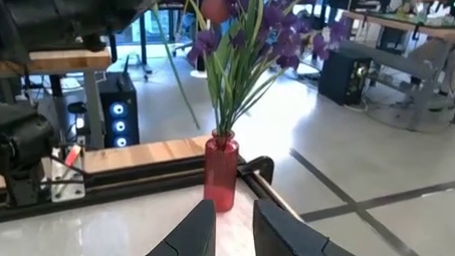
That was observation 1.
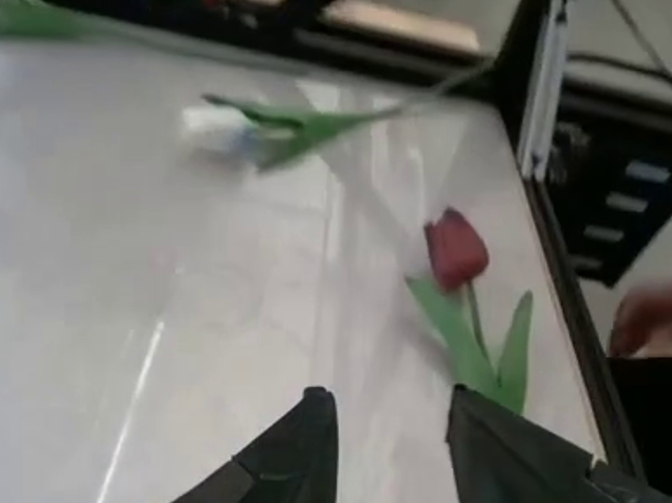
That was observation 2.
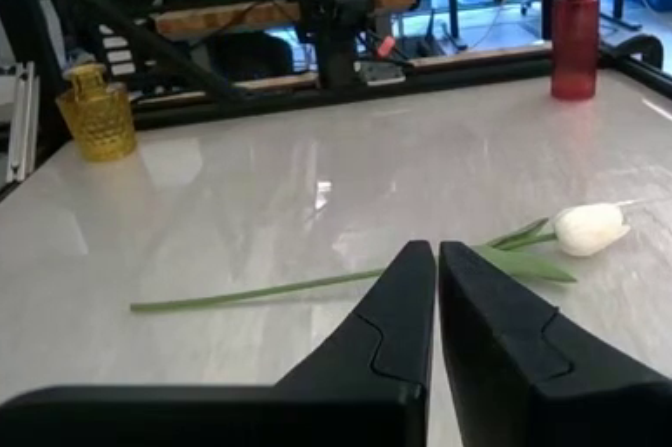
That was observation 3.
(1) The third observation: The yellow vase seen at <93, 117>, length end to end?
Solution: It measures roughly 10.9 centimeters.
